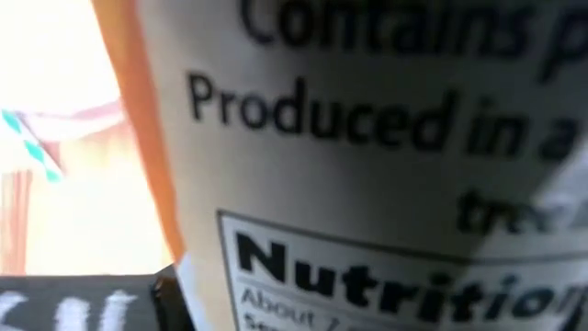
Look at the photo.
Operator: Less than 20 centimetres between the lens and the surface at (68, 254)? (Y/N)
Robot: N
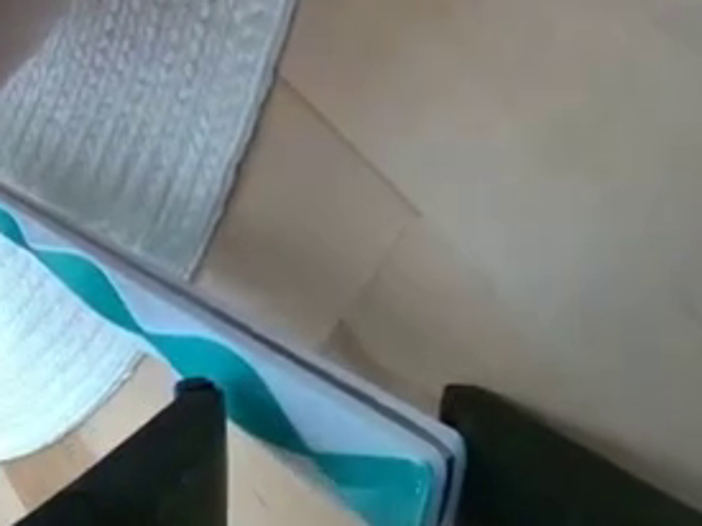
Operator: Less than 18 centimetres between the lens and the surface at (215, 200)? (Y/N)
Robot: Y
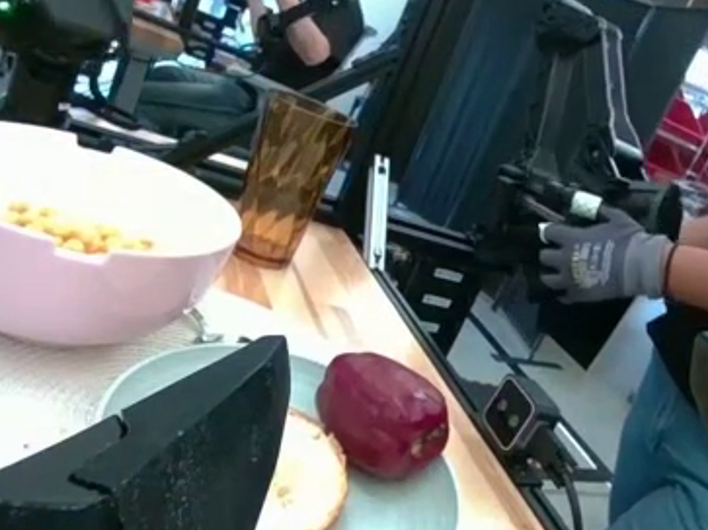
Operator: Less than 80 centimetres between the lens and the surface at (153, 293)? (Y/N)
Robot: Y
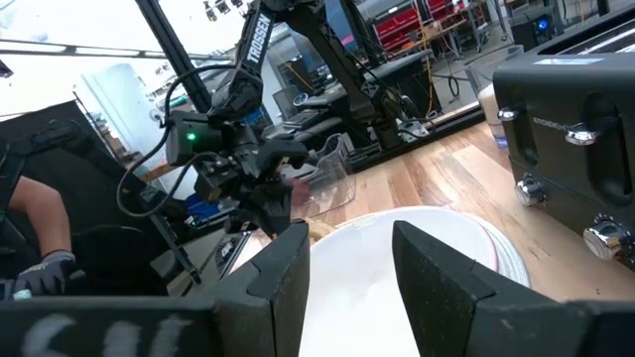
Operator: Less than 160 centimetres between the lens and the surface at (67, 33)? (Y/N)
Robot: N
